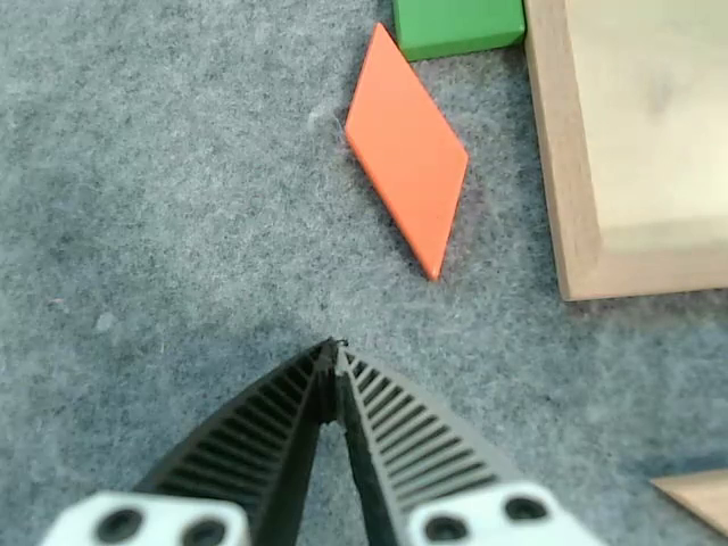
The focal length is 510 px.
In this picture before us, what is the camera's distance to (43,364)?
0.153 metres

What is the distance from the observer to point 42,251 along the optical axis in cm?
16.0

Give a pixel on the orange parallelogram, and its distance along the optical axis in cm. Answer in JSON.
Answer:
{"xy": [408, 165], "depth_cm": 13.5}

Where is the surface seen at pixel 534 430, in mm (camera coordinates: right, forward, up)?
(43, 129, -39)

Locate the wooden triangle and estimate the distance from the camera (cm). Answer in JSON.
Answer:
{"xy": [700, 495], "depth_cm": 11.4}

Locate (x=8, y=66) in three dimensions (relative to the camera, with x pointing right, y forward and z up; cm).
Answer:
(-12.1, 17.4, 7.1)

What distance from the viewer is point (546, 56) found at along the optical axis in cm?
13.7

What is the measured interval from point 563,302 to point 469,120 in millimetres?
56

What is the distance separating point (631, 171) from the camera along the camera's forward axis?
133 mm

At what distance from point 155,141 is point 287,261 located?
5.8 centimetres

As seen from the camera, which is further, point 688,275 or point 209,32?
point 209,32

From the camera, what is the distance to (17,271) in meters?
0.160

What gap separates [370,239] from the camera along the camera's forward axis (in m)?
0.144

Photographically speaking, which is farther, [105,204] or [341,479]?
[105,204]

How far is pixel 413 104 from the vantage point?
0.138 m

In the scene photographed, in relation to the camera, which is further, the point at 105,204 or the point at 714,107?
the point at 105,204

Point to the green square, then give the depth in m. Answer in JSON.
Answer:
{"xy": [455, 23], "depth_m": 0.142}

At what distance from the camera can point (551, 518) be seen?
69mm

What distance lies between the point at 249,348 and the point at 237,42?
9.5cm

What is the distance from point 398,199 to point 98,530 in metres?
0.096
